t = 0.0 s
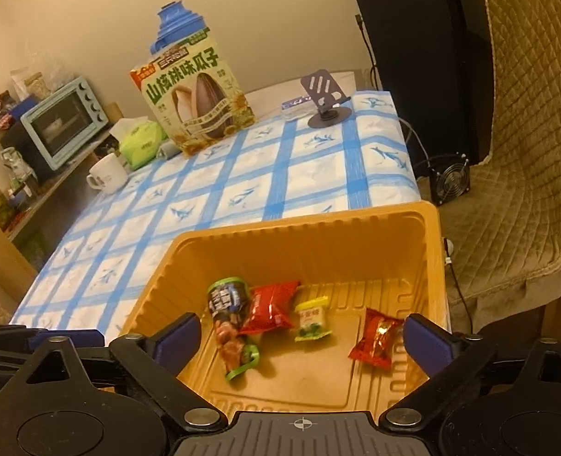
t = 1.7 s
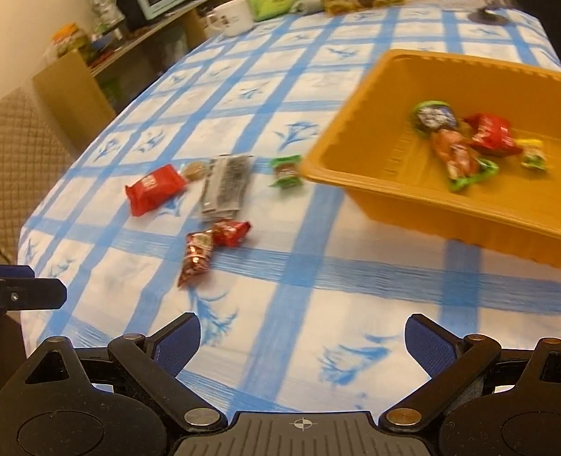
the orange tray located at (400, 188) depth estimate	19.2 cm
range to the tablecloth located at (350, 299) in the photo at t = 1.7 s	22.9 cm
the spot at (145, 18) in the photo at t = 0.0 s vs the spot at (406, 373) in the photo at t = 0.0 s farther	the spot at (145, 18) in the photo at t = 0.0 s
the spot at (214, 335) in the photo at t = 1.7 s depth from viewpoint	24.2 cm
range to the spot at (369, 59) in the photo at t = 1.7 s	46.1 cm
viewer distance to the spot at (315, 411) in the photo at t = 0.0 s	23.8 cm
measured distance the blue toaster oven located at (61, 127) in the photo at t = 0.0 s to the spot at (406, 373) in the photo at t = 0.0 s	164.1 cm
